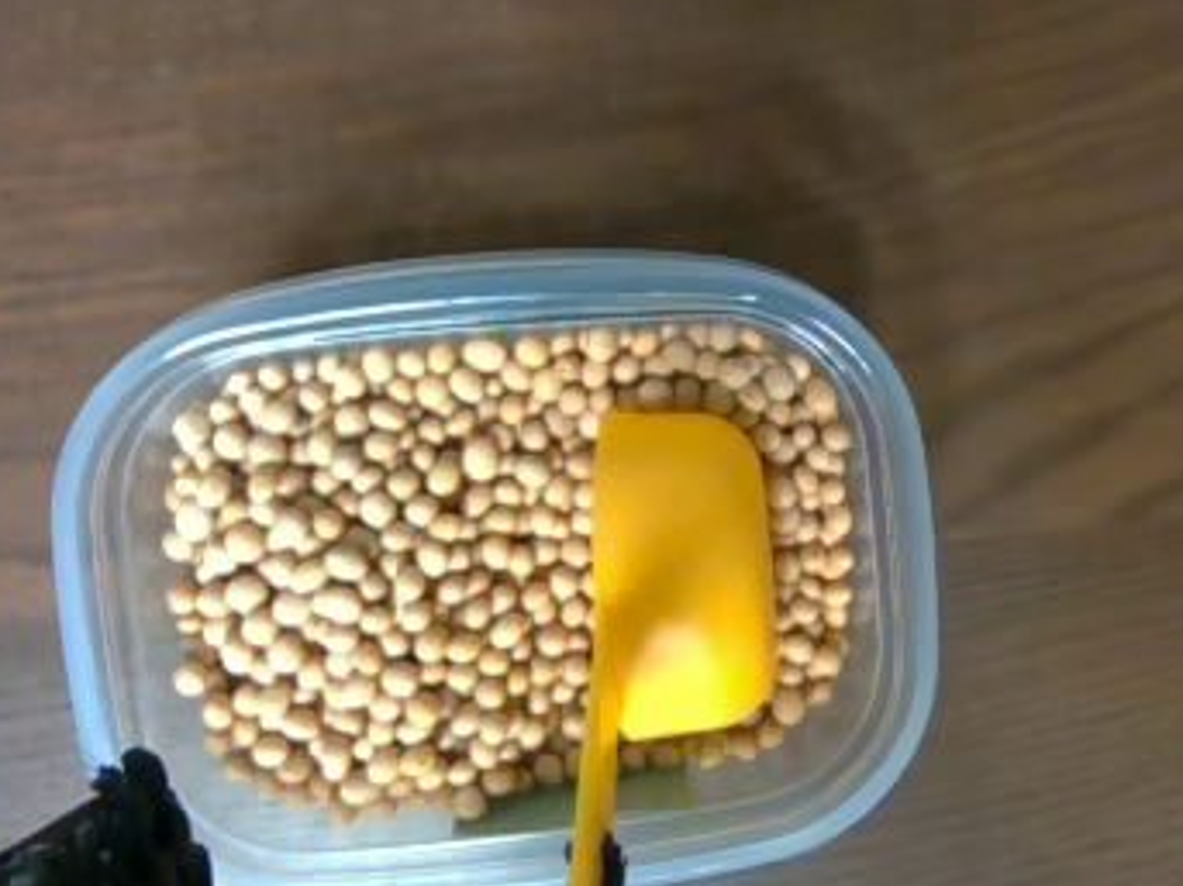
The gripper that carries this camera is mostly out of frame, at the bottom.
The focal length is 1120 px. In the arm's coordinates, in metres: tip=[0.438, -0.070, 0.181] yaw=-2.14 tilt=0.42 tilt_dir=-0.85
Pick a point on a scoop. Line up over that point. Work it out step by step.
Scoop: at (677, 484)
Spot straight below the gripper: (642, 604)
Offset right in the picture ≈ 0.006 m
Offset up in the picture ≈ 0.022 m
Picture right, in the arm's axes = (cos(yaw), sin(yaw)) = (cos(-2.14), sin(-2.14)) = (-0.539, -0.842)
Picture up, in the arm's axes = (-sin(yaw), cos(yaw)) = (0.842, -0.539)
Move = offset right × picture right + offset up × picture up = 0.006 × (-0.539, -0.842) + 0.022 × (0.842, -0.539) = (0.015, -0.017) m
Target = tip + move = (0.438, -0.070) + (0.015, -0.017) = (0.453, -0.087) m
Length of the move = √(0.015² + (-0.017)²) = 0.023 m
Already lined up (within 0.02 m)? 0.023 ≥ 0.02, so no
